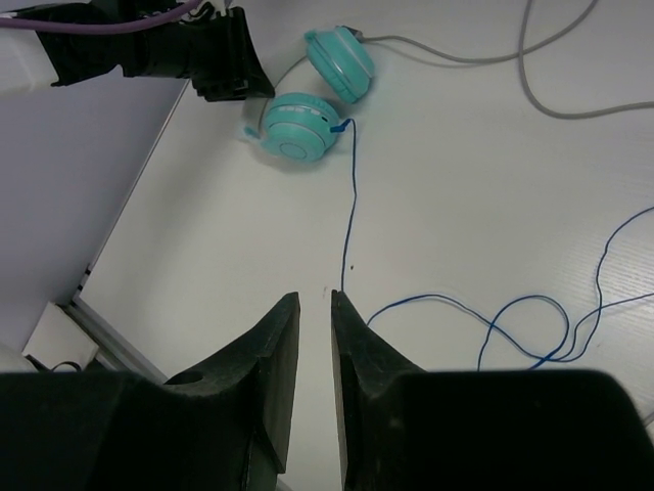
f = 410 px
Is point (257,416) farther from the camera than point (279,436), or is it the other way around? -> point (279,436)
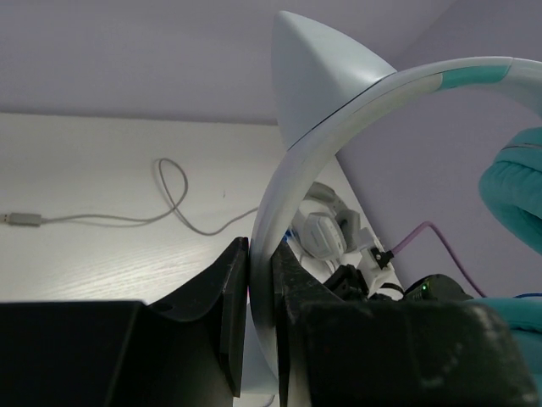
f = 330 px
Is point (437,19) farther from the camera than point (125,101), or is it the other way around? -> point (437,19)
